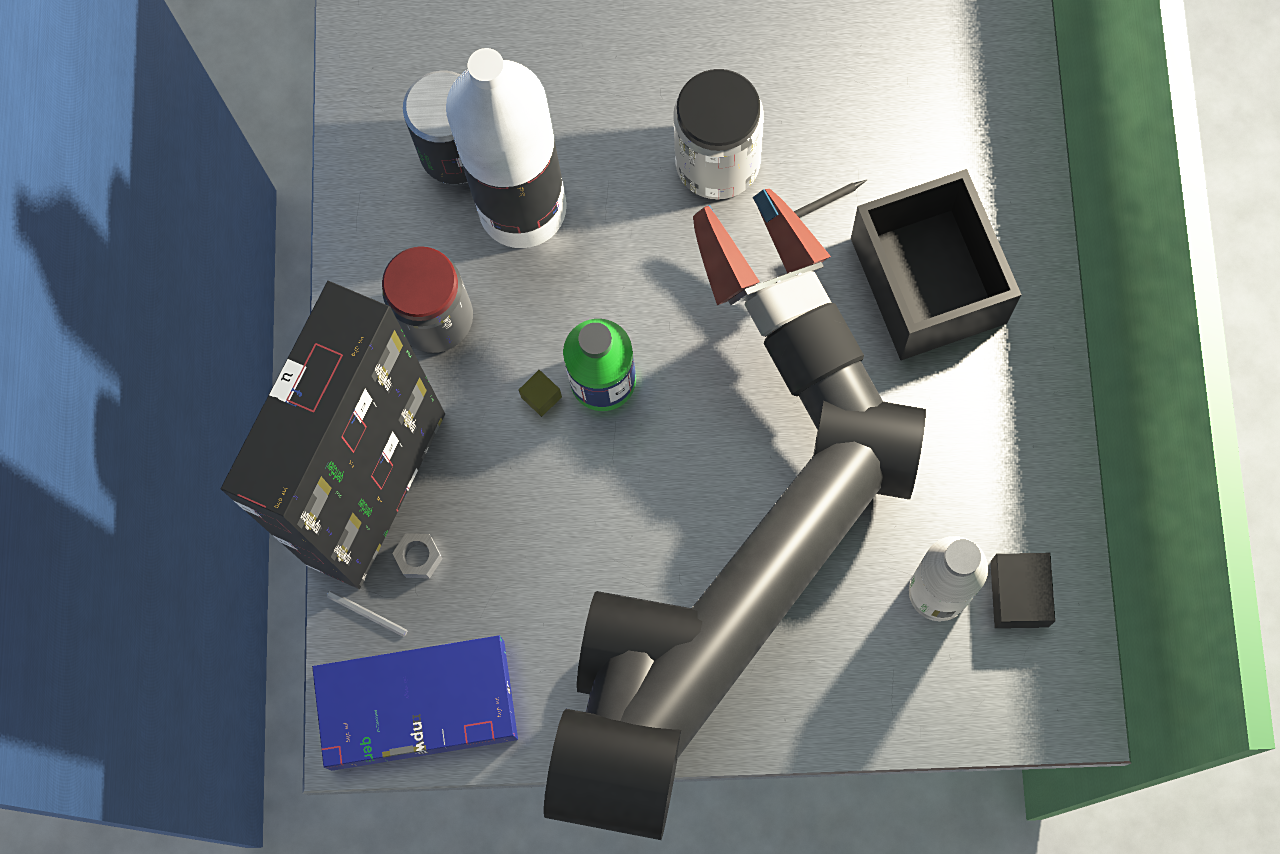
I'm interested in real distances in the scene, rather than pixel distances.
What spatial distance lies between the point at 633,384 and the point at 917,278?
29.7cm

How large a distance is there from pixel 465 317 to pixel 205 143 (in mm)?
722

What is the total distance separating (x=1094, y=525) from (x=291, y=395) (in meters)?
0.76

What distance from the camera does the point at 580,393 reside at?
171.4cm

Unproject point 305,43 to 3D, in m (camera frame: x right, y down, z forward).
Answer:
(-0.506, -0.580, 2.754)

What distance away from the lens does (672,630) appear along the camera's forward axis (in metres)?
1.46

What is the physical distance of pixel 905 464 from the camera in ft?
5.26

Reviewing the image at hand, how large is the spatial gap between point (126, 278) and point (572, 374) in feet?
1.88

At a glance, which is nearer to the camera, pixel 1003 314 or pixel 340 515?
pixel 340 515

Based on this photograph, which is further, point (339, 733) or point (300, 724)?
point (300, 724)

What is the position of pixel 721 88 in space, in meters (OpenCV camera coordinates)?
(0.076, -0.315, 1.695)

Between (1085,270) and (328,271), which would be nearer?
(328,271)

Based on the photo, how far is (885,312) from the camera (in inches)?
68.73

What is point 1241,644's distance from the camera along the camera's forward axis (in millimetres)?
1443

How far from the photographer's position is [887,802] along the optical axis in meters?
2.43

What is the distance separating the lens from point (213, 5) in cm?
277.6

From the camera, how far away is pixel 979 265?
5.763 ft
